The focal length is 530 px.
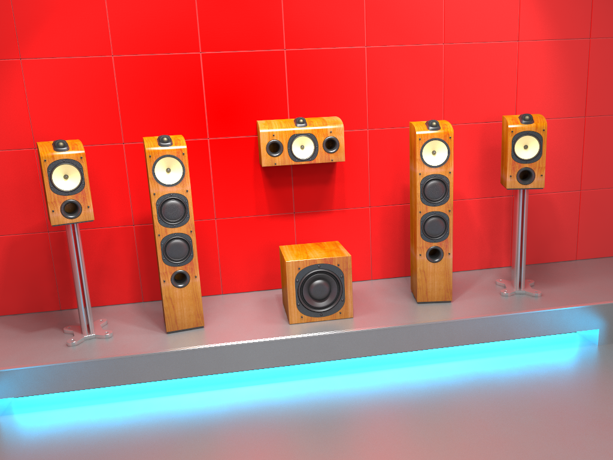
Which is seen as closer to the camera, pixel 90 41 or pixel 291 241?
pixel 90 41

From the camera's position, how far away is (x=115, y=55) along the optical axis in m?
3.06

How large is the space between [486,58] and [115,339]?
2791 mm

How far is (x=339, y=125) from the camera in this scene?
10.2 feet

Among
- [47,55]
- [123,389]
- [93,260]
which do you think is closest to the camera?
[123,389]

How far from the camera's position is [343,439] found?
228 centimetres

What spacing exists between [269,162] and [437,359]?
1.47 meters

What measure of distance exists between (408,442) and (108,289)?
6.77 ft

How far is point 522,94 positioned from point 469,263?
1.16 meters

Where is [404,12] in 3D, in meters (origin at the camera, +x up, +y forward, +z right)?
(1.33, 3.25, 0.60)

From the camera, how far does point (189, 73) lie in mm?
3135

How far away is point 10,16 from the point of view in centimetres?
293

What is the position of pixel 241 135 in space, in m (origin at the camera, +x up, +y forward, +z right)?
(0.58, 3.26, -0.40)

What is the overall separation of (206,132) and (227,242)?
70 cm

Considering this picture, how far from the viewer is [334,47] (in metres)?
3.23

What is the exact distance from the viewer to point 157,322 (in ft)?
9.95

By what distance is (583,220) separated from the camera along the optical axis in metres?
3.73

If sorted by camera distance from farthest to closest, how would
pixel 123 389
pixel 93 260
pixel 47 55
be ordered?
pixel 93 260 → pixel 47 55 → pixel 123 389

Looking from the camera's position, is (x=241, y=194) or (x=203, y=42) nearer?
(x=203, y=42)

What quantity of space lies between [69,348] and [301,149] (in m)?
1.66

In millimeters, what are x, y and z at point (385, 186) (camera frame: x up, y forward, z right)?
(283, 3459, 513)

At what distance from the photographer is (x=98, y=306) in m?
3.34

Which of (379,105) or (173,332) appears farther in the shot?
(379,105)
